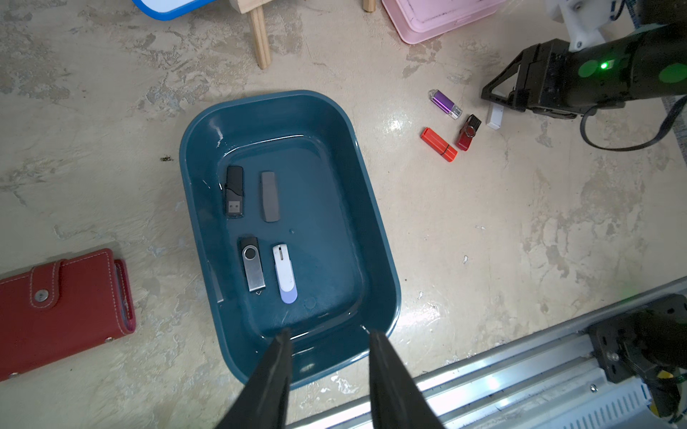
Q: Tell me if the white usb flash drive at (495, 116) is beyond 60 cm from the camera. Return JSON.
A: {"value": false}
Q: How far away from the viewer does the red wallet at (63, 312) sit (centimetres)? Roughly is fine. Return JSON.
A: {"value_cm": 21}
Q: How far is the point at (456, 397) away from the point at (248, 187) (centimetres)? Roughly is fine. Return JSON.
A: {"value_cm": 34}
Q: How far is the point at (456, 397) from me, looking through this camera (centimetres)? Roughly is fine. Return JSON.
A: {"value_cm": 29}
